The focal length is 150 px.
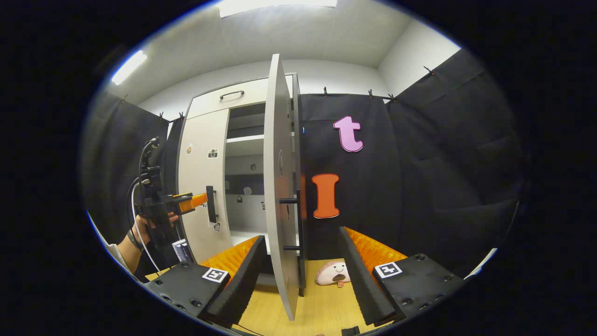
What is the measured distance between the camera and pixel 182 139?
0.52 meters

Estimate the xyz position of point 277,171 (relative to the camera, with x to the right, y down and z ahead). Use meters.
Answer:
(-0.035, -0.001, 0.235)

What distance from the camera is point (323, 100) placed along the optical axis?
98.8cm

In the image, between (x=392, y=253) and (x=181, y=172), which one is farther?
(x=181, y=172)

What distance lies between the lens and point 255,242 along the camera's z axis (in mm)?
126

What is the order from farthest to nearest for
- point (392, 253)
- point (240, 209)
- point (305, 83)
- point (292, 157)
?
point (305, 83)
point (240, 209)
point (292, 157)
point (392, 253)

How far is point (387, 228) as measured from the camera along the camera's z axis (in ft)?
2.80

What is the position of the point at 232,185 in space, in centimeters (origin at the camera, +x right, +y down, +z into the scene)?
(-35.8, 8.0, 73.4)

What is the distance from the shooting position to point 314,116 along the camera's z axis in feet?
3.17

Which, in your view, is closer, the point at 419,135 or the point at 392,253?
the point at 392,253

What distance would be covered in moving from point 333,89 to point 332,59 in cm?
79.8

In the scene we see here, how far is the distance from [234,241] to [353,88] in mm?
2045

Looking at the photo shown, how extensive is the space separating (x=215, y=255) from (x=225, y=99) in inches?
30.10

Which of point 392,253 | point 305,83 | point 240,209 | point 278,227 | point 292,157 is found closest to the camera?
point 392,253

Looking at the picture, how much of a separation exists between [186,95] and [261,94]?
199.0cm

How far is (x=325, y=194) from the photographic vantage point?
92.5cm

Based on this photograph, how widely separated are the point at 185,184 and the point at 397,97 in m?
1.55

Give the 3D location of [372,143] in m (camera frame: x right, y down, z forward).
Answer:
(0.497, -0.218, 0.918)

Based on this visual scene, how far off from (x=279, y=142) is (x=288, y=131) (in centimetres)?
13.8

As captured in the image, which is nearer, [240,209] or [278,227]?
[278,227]

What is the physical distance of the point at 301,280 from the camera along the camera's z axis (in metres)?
0.44

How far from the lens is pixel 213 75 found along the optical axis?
1515 millimetres

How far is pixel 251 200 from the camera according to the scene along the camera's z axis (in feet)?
2.36
